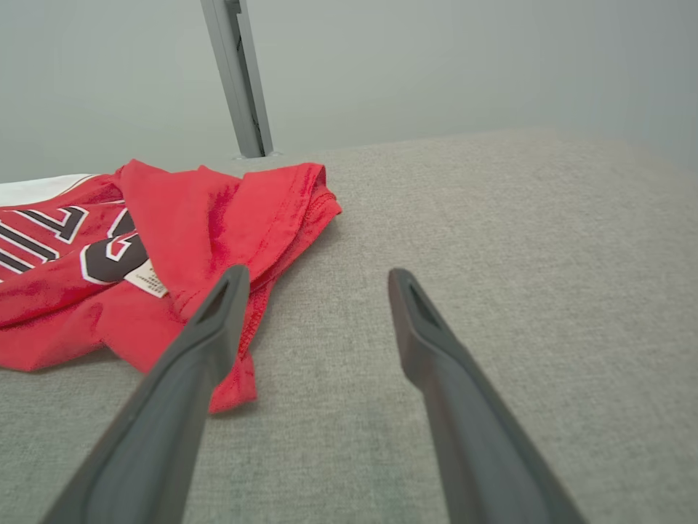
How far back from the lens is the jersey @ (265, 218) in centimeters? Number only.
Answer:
20
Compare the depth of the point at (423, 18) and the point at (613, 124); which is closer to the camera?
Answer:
point at (423, 18)
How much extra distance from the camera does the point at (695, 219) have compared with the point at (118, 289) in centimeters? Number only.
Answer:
6
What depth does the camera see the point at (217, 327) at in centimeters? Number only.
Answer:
8
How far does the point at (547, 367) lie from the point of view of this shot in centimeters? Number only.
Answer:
16
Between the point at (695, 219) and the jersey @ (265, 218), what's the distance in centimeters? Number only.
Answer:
28
